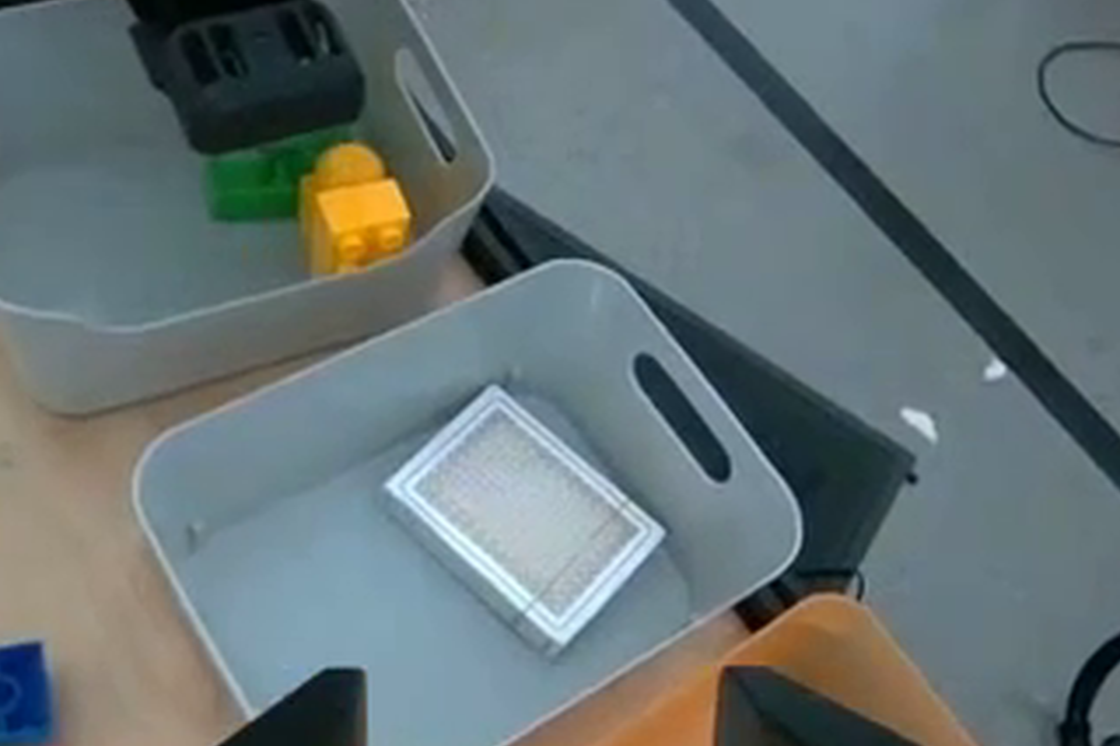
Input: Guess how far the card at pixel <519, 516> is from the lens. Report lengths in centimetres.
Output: ~42.9 centimetres
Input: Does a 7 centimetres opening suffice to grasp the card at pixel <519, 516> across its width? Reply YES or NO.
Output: NO
